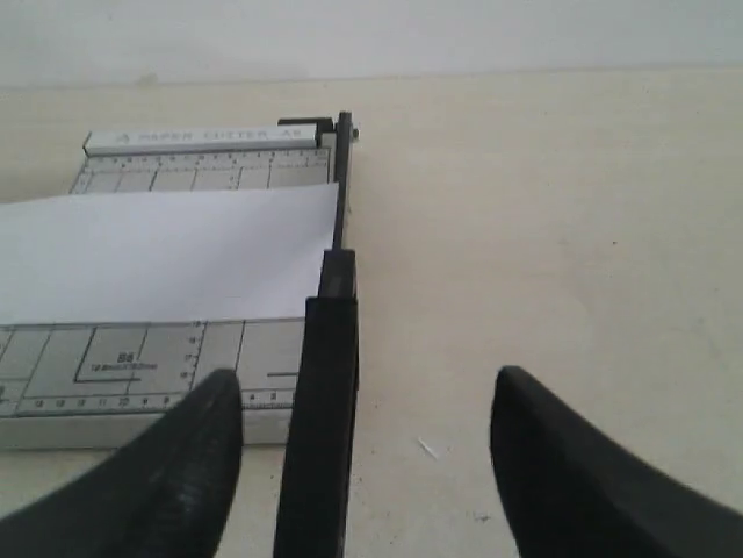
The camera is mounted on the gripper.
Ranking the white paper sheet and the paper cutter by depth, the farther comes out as the white paper sheet.
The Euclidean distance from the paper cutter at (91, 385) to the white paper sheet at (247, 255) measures 10.5 cm.
